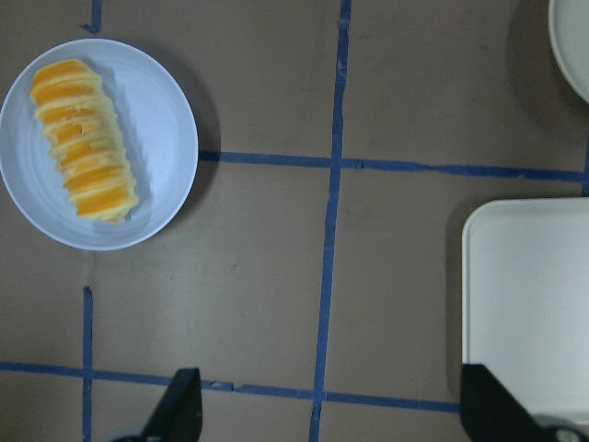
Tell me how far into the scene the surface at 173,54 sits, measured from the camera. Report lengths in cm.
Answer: About 41.5 cm.
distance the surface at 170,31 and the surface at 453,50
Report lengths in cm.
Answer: About 26.8 cm.
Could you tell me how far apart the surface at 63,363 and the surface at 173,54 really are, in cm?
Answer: About 33.9 cm.
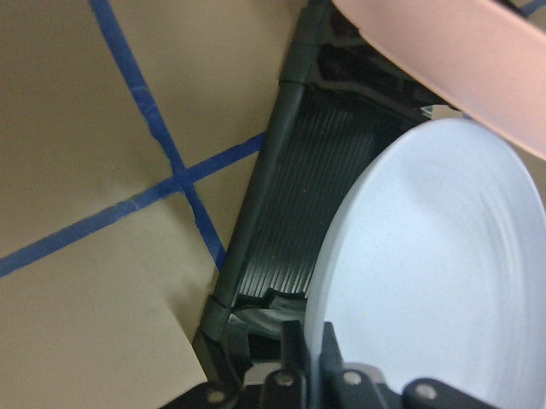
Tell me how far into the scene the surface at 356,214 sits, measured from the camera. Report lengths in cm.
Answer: About 15.0 cm.
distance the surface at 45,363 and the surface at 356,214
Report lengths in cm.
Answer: About 20.4 cm.
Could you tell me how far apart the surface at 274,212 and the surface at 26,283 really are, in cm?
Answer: About 14.5 cm.
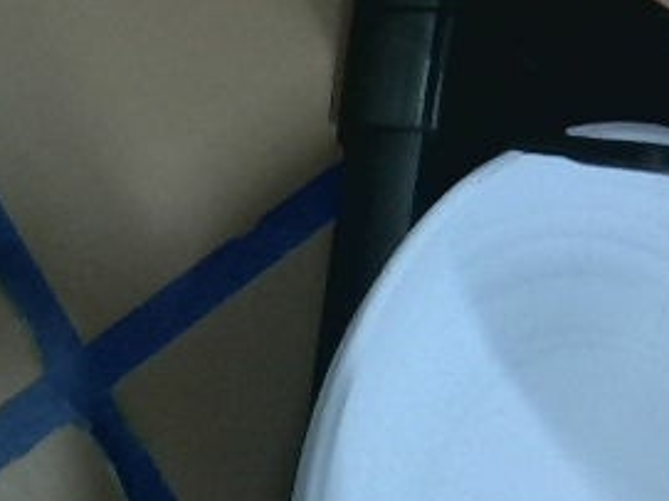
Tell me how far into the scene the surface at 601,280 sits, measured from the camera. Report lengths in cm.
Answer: About 24.7 cm.
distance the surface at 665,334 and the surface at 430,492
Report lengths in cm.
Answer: About 7.2 cm.
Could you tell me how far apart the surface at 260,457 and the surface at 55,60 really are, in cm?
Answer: About 8.8 cm.
